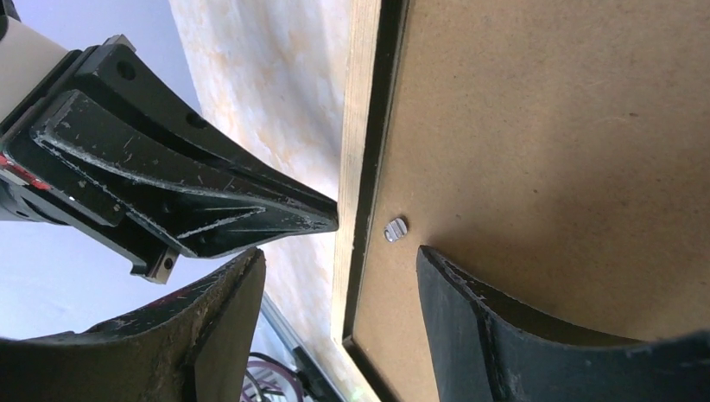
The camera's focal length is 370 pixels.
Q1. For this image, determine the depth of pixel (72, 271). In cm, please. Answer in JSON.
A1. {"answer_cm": 47.8}

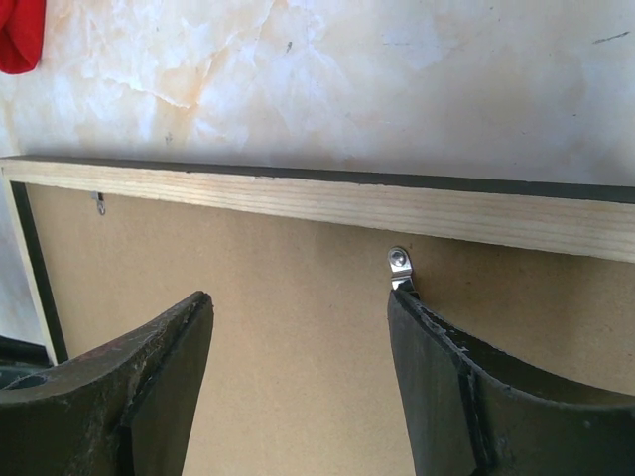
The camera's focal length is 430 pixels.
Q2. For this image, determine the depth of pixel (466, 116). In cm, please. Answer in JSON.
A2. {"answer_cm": 13.2}

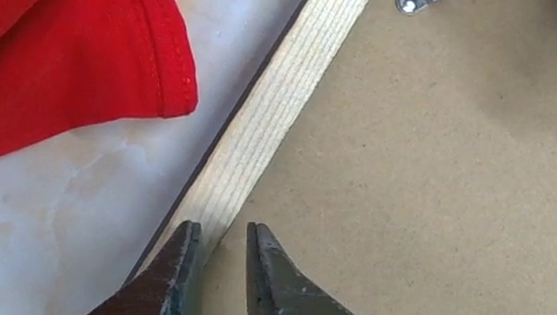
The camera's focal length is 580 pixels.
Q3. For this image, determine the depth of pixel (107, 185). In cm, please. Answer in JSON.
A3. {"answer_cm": 16.7}

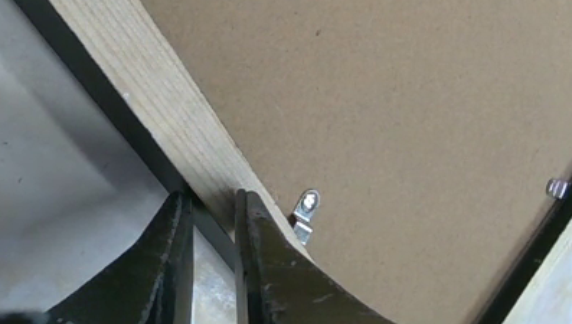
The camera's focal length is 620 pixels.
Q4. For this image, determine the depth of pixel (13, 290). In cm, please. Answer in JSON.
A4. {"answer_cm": 13.9}

